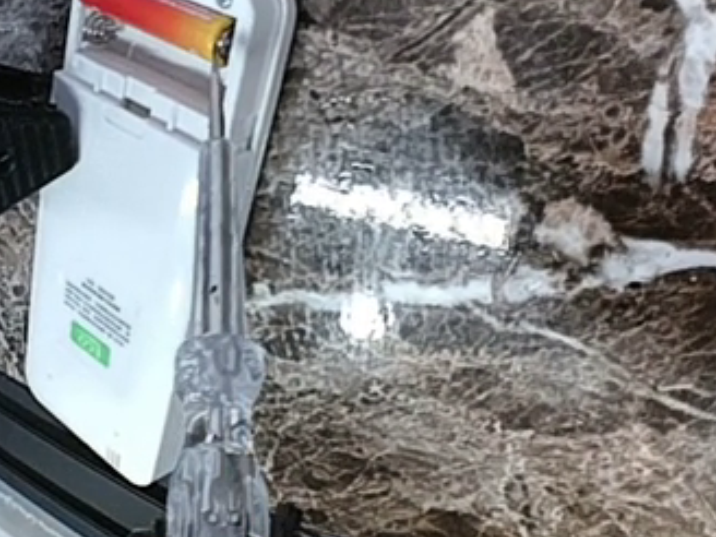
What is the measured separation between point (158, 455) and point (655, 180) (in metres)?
0.132

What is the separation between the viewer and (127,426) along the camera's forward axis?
0.596ft

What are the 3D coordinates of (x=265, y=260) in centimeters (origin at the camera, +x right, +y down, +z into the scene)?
(-2.1, -0.2, 16.8)

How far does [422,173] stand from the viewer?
142mm

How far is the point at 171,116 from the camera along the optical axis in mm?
146

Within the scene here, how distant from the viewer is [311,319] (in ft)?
0.548

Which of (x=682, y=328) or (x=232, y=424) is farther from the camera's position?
(x=682, y=328)

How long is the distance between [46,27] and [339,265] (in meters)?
0.101

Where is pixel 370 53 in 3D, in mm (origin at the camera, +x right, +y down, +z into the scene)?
(3, -40, 138)

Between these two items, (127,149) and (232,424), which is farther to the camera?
(127,149)

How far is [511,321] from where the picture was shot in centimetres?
14.3

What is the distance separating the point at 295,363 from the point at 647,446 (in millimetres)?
81

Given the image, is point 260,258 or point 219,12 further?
point 260,258

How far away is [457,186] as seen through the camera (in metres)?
0.140

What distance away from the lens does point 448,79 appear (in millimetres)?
133

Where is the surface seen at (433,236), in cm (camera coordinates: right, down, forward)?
(1.5, -0.6, 14.5)

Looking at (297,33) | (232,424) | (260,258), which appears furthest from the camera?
(260,258)

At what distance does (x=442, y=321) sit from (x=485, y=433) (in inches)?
1.03

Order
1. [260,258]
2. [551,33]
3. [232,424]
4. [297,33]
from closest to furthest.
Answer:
[232,424]
[551,33]
[297,33]
[260,258]

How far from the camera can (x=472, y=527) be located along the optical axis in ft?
0.540

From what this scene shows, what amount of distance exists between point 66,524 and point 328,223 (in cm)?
17.6

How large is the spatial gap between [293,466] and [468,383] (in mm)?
57

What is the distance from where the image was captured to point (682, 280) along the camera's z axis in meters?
0.125
